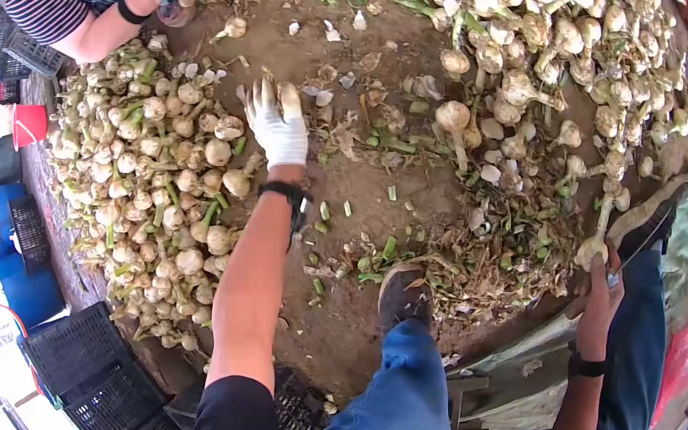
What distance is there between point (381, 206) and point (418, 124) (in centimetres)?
15.6

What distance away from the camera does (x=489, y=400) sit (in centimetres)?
53.4

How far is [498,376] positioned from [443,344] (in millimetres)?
182

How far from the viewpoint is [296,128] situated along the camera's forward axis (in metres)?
0.41

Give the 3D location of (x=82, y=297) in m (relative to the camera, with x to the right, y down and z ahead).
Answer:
(-1.280, 0.452, 0.976)

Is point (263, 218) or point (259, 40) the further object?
point (259, 40)

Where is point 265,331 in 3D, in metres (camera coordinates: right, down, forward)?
(-0.089, 0.139, 0.316)

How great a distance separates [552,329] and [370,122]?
0.58 m

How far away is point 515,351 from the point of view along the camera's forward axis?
512mm

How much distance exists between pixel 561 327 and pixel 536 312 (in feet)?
0.30

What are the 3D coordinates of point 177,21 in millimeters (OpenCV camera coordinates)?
(-376, -450, 485)

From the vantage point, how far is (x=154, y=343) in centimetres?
81.3

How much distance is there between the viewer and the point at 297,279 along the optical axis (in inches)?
23.66

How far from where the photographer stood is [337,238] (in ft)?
1.79

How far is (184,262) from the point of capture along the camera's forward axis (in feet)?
1.92

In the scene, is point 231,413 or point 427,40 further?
point 427,40

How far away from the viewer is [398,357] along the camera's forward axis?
435mm

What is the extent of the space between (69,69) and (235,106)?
1.08 meters

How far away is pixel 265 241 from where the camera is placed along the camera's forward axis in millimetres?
366

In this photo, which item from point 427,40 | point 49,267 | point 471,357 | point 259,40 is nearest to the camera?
point 427,40

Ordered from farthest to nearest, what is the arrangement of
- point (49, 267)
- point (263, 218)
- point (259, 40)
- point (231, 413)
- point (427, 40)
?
point (49, 267), point (259, 40), point (427, 40), point (263, 218), point (231, 413)

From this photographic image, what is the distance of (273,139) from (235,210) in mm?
251

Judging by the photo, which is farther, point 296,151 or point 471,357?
point 471,357
